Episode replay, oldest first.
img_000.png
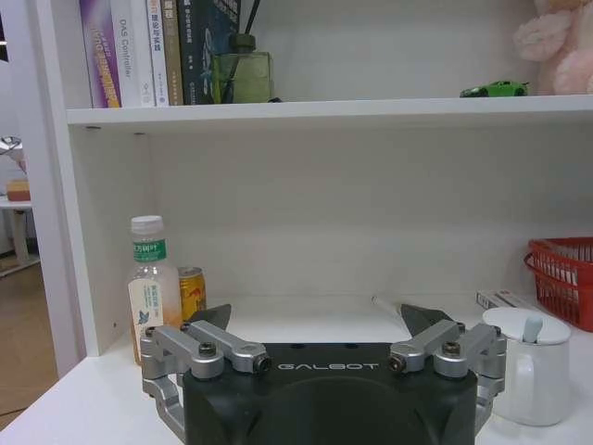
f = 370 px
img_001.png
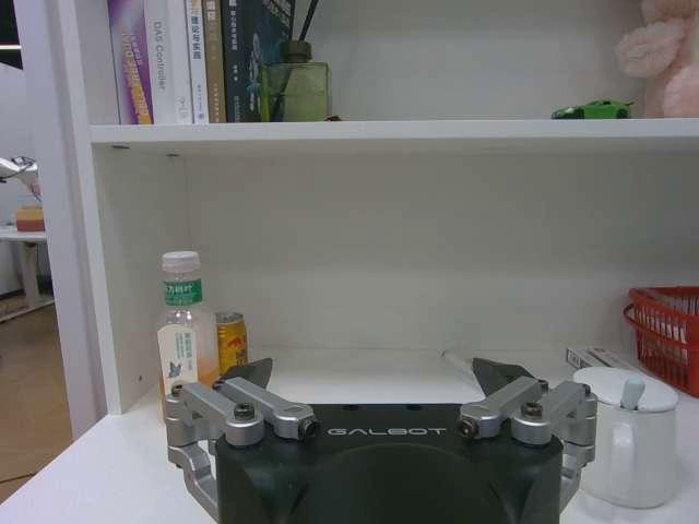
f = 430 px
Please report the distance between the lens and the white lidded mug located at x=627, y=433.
363 millimetres
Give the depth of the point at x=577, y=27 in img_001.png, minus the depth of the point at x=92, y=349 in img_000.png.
112 millimetres
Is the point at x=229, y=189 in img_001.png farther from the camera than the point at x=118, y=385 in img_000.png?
Yes
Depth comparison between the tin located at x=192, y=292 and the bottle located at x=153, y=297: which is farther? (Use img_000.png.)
The tin
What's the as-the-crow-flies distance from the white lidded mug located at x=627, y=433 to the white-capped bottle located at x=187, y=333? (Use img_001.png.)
439 millimetres
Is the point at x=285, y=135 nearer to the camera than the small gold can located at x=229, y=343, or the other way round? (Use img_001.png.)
The point at x=285, y=135
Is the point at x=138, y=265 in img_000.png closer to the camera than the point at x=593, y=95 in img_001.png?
Yes
